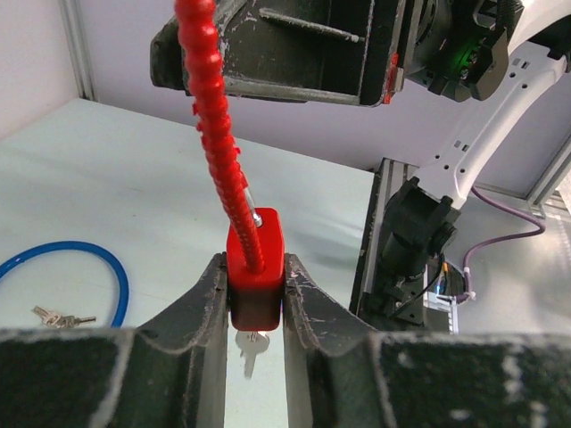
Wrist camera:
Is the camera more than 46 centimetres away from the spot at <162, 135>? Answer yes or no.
Yes
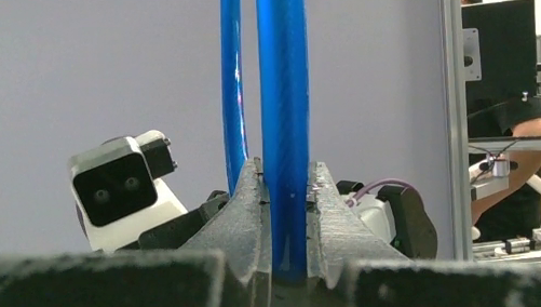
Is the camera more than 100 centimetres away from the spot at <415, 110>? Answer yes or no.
No
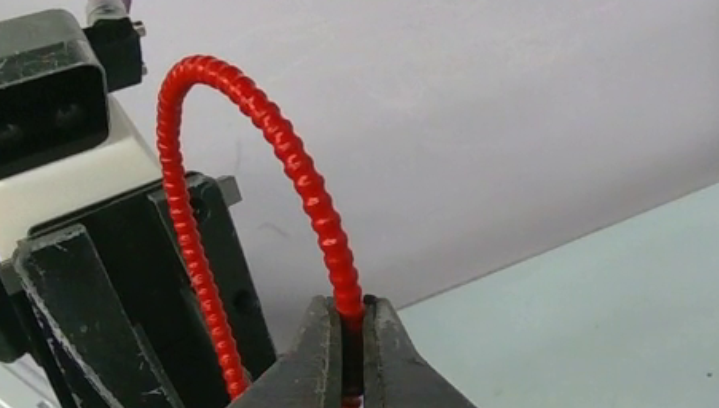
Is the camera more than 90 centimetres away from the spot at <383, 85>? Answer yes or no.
No
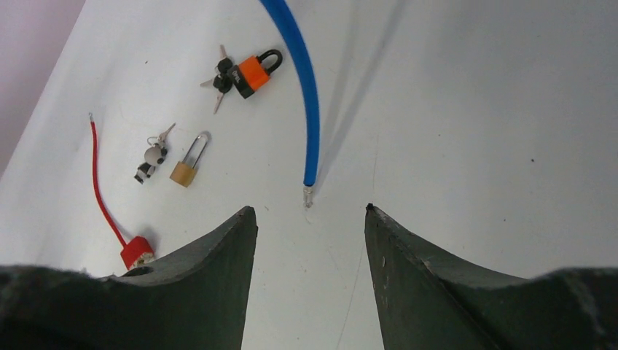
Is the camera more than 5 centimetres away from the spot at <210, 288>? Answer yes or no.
Yes
